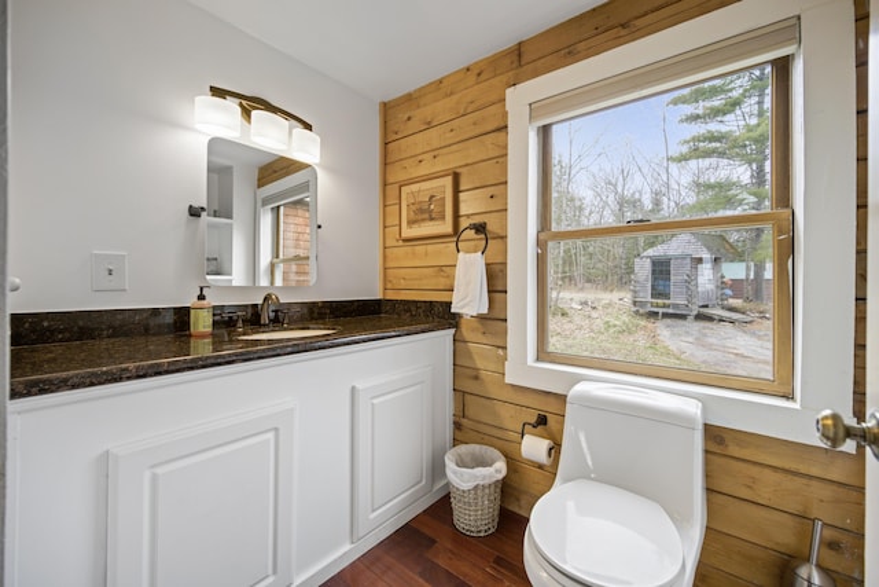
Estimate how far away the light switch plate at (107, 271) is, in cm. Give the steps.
Endpoints: (109, 251), (109, 291)
Physical size ≈ 14.4 cm
Size in the image = 291 - 251 = 40 px
Focal length ≈ 370 px
Depth = focal length * physical size / size in the image = 370 * 14.4 / 40 = 133.2 cm
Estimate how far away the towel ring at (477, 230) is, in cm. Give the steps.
Endpoints: (455, 238), (489, 238)
Physical size ≈ 17.2 cm
Size in the image = 489 - 455 = 34 px
Depth = focal length * physical size / size in the image = 370 * 17.2 / 34 = 187.2 cm
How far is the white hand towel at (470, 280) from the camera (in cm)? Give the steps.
Endpoints: (471, 252), (469, 316)
Physical size ≈ 31.0 cm
Size in the image = sqrt((471 - 469)^2 + (316 - 252)^2) = 64 px
Depth = focal length * physical size / size in the image = 370 * 31.0 / 64 = 179.2 cm
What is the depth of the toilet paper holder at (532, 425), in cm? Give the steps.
Endpoints: (519, 431), (548, 417)
Physical size ≈ 14.1 cm
Size in the image = sqrt((548 - 519)^2 + (431 - 417)^2) = 32 px
Depth = focal length * physical size / size in the image = 370 * 14.1 / 32 = 163.0 cm
